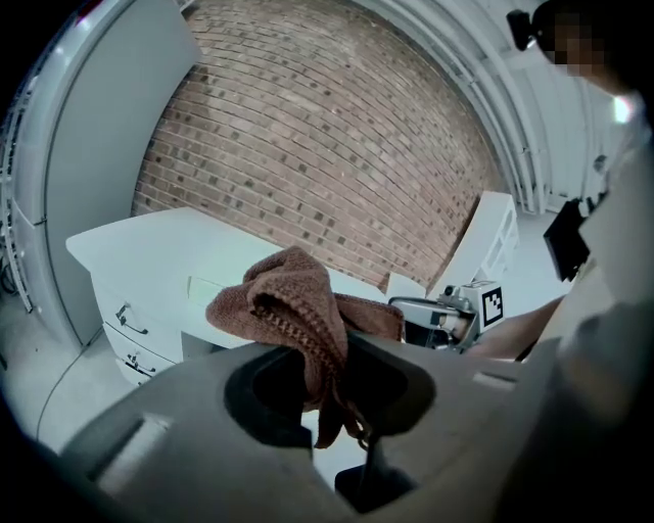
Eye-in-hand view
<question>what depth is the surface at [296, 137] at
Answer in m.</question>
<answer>about 0.616 m</answer>
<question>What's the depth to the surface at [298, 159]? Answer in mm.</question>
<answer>about 661 mm</answer>
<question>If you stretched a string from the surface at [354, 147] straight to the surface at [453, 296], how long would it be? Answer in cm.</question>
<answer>about 80.2 cm</answer>
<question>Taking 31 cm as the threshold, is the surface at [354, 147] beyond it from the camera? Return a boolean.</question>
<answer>true</answer>
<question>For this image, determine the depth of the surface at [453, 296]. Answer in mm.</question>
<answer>about 216 mm</answer>
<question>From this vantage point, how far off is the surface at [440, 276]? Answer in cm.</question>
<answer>about 113.3 cm</answer>
